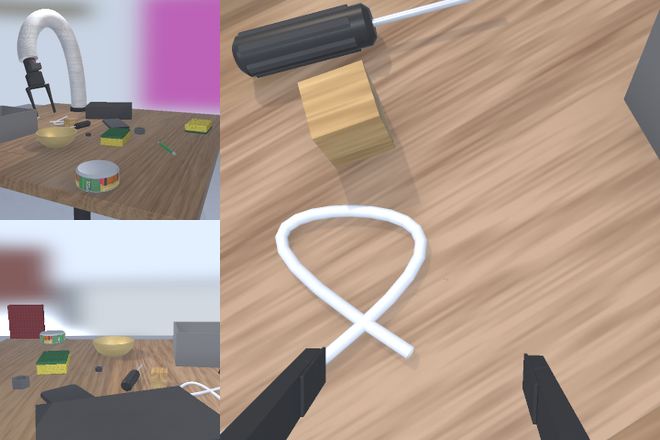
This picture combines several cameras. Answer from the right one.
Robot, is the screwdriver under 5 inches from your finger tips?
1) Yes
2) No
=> 2) No
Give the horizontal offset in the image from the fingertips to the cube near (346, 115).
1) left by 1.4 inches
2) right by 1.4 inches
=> 1) left by 1.4 inches
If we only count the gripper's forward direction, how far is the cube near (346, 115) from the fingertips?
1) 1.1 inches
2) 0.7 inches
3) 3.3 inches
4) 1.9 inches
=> 4) 1.9 inches
